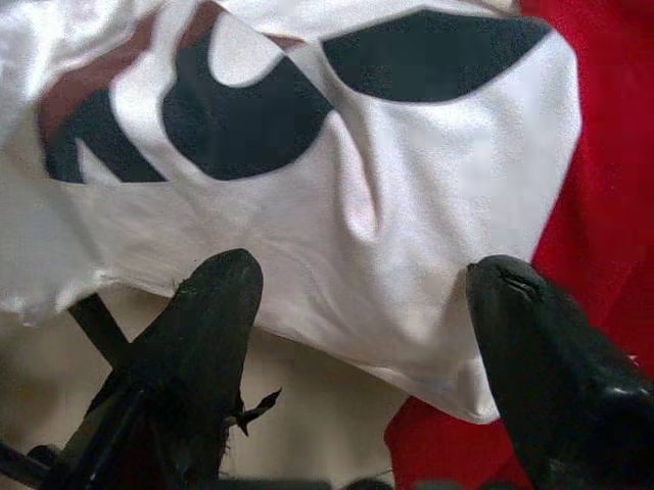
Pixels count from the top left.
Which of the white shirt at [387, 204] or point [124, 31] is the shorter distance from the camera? the white shirt at [387, 204]
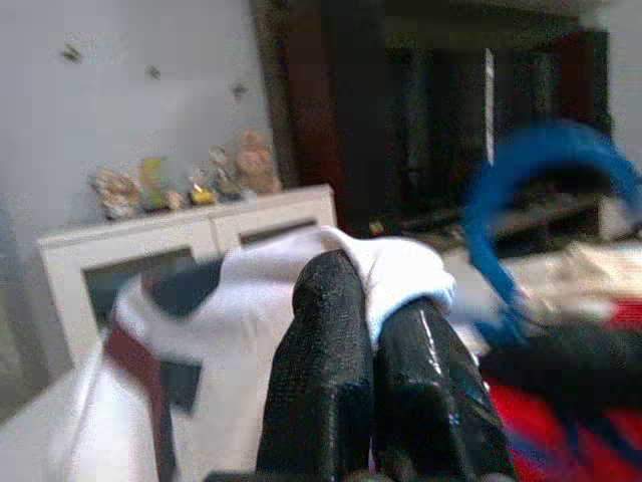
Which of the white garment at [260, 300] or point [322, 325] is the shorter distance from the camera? point [322, 325]
